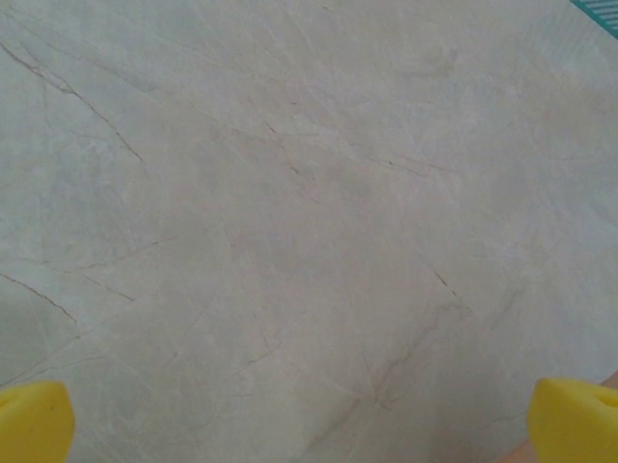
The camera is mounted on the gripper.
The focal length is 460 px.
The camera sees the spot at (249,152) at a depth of 174 mm.
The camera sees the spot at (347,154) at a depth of 203 mm.
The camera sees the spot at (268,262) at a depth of 169 mm.
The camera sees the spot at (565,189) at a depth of 312 mm.
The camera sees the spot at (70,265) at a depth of 131 mm.
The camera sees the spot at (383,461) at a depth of 181 mm.
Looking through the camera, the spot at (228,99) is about 174 mm away.
